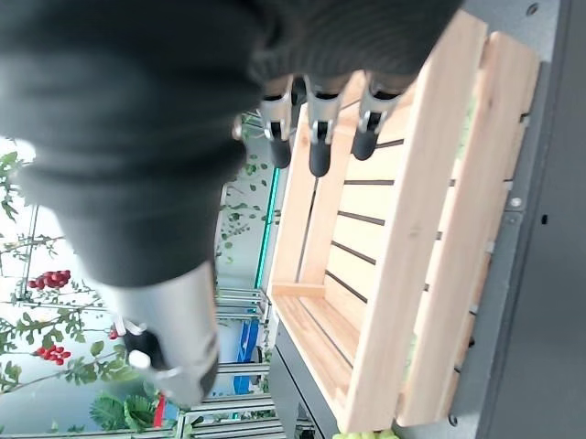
For my depth test, please say which of the spot at x=331, y=385 and the spot at x=406, y=294 is the farther object.
A. the spot at x=406, y=294
B. the spot at x=331, y=385
Answer: B
Compute the depth of the spot at x=513, y=18 in camera coordinates.
A. 0.14 meters
B. 0.28 meters
C. 0.07 meters
Answer: B
For this image, determine the depth of the spot at x=517, y=419.
A. 0.28 meters
B. 0.57 meters
Answer: A
